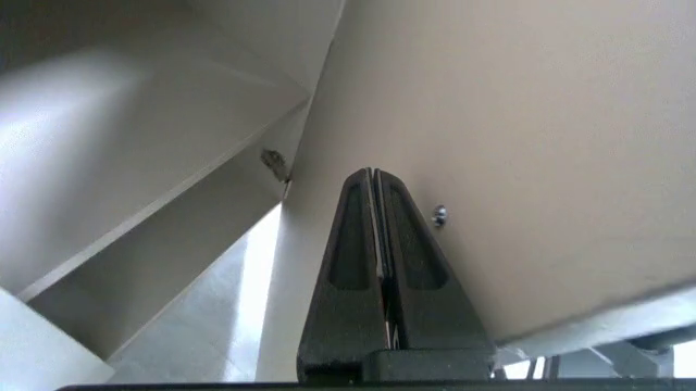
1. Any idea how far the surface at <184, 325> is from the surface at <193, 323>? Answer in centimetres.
approx 1.5 cm
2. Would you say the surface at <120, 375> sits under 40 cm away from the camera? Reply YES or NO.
NO
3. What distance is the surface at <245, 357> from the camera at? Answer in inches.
The surface at <245, 357> sits about 25.8 in away.
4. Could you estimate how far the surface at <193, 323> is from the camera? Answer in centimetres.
66.5 cm from the camera.
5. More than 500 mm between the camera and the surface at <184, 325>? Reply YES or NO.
YES
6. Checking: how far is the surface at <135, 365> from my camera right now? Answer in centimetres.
60.0 cm, roughly.
